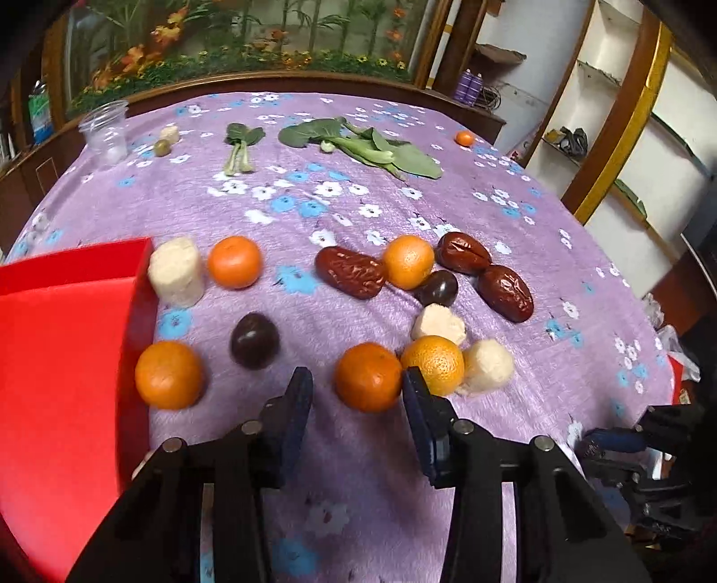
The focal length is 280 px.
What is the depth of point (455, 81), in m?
1.125
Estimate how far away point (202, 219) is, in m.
0.189
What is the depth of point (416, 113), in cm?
54.1
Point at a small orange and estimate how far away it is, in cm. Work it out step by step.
Position in the image: (409, 258)
Edge pixels: (395, 286), (419, 237)
Apparent size = √((419 - 395)² + (286 - 237)²) = 55 px
Physical size ≈ 3.5 cm
Distance from the camera = focal length · physical size / apparent size = 280 · 3.5 / 55 = 17.8 cm
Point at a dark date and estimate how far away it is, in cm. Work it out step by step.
Position in the image: (354, 274)
Edge pixels: (315, 257), (383, 285)
Apparent size = √((383 - 315)² + (285 - 257)²) = 74 px
Physical size ≈ 4.4 cm
Distance from the camera = focal length · physical size / apparent size = 280 · 4.4 / 74 = 16.6 cm
